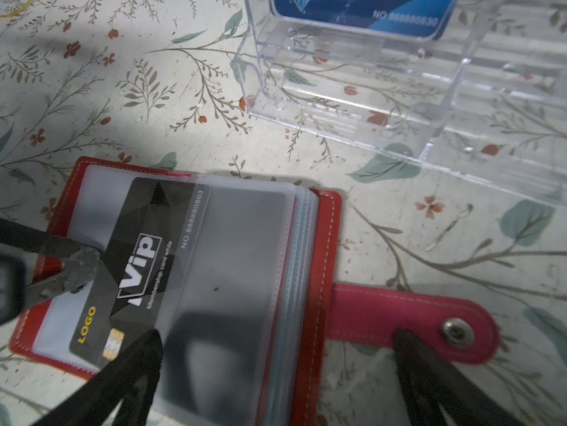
Q: Tell me which of the red card holder @ (327, 250) and the counter @ (62, 92) is more distant from the lens.
A: The more distant is the counter.
Q: depth check: the sleeve page @ (232, 277) vs pixel (1, 404), which is farther
A: I'd go with pixel (1, 404).
Q: does the black card @ (144, 266) exceed 2.4in in distance from the camera
True or false?
A: true
Q: From pixel (115, 261), how far is the sleeve page @ (232, 277), in inches?
A: Around 2.5in, point to point.
Q: Pixel (551, 390): more than 5.7in from the lens or not? True or false?
A: false
Q: distance the black card @ (144, 266) and the red card holder @ (327, 250)
Answer in inches.
A: About 3.4in.
Q: How far is pixel (115, 261) from me, looking through this camera, in inches?
A: 4.6in from the camera.
